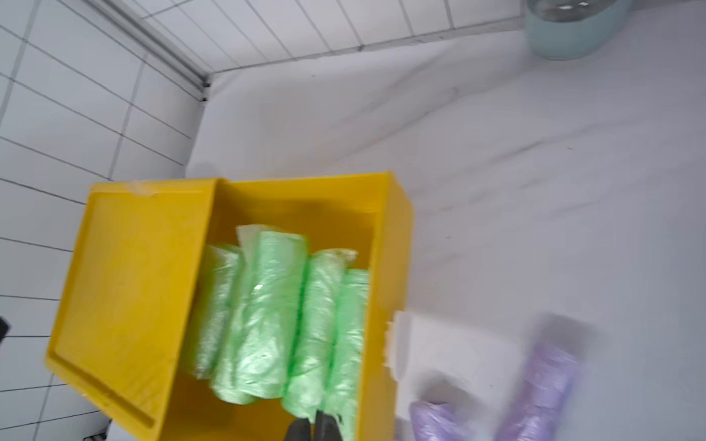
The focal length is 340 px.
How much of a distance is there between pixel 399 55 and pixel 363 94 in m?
0.07

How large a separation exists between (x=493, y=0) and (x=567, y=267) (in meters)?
0.28

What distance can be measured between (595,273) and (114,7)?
0.77 meters

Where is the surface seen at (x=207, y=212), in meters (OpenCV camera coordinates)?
(-0.111, -0.005, 0.247)

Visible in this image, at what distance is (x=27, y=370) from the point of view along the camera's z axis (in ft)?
1.59

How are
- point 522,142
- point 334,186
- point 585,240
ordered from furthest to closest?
1. point 522,142
2. point 585,240
3. point 334,186

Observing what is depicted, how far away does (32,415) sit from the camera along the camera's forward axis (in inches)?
19.50

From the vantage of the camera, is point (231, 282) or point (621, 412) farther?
point (621, 412)

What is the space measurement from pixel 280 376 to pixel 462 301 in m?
0.22

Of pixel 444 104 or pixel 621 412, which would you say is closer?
pixel 621 412

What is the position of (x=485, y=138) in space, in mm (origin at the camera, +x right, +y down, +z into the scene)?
(144, -84, 404)

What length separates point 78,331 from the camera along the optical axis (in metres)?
0.29

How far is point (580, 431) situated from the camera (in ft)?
0.97

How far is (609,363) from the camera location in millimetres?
302

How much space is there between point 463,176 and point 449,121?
0.07 meters

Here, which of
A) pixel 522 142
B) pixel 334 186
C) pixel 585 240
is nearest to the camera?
pixel 334 186

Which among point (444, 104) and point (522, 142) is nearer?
point (522, 142)

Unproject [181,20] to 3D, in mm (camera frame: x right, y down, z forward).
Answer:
(-294, -317, 567)

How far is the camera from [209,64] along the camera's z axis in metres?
0.67

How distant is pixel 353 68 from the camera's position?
0.52 metres

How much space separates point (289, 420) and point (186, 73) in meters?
0.68

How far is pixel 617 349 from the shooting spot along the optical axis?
0.994 feet

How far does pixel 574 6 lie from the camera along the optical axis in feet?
1.05
